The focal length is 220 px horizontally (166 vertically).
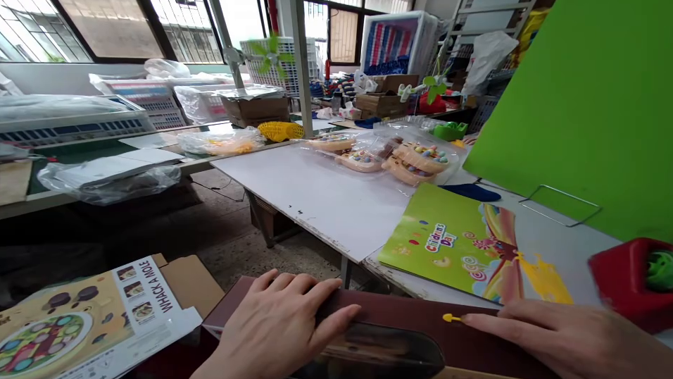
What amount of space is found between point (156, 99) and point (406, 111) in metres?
2.990

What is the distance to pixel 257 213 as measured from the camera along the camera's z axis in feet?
3.679

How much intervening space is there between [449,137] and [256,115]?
41.20 inches

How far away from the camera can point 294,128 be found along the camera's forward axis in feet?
3.801

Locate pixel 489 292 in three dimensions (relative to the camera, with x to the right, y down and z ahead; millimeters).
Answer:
(279, 249, 366)

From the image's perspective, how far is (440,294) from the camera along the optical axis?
1.197ft

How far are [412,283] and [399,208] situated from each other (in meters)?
0.299

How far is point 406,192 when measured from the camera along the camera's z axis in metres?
0.683

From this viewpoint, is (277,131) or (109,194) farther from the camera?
(277,131)

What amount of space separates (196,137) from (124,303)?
34.17 inches

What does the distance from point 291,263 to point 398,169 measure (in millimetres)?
923

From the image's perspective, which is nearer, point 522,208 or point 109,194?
point 522,208

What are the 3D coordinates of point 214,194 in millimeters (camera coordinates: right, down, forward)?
(-1059, 68, 1925)

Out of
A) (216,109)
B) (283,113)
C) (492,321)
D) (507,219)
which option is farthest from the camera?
(216,109)

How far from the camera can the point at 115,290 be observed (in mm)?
552

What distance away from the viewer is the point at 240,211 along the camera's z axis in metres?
1.668

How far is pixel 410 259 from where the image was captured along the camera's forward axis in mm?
439

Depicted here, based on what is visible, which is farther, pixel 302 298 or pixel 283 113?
pixel 283 113

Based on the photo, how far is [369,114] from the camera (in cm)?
153.8

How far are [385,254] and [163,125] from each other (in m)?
3.893

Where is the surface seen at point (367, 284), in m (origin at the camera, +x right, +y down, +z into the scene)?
(0.152, 0.621, 1.005)

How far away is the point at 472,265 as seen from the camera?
1.404ft

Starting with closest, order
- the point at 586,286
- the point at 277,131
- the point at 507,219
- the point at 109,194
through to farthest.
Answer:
the point at 586,286 → the point at 507,219 → the point at 109,194 → the point at 277,131
